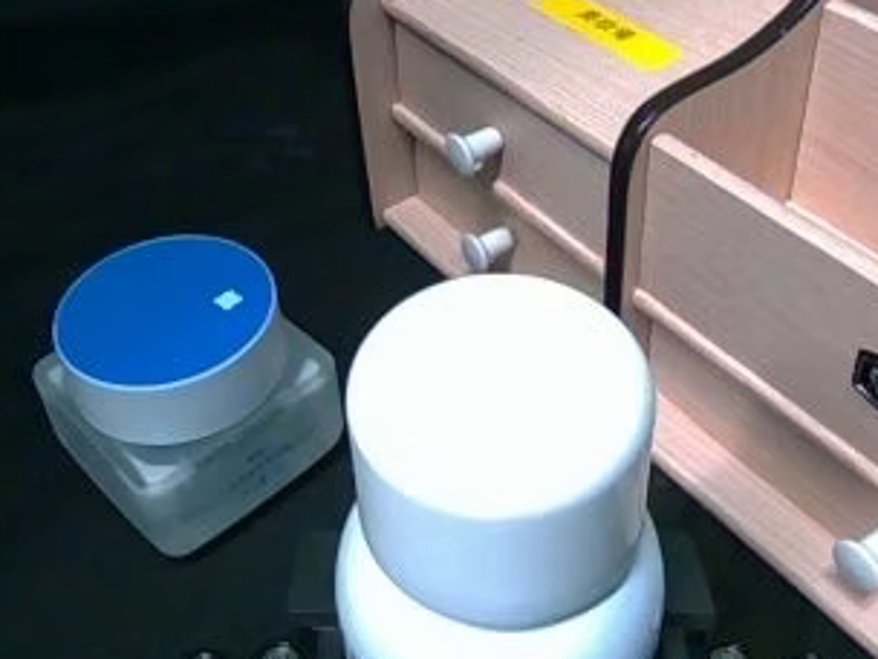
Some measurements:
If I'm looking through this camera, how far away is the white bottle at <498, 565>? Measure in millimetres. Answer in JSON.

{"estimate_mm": 118}

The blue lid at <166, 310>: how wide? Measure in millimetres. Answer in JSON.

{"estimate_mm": 53}

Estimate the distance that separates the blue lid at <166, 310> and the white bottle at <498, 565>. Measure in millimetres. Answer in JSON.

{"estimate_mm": 173}

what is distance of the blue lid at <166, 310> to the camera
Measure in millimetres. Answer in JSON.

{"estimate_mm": 274}

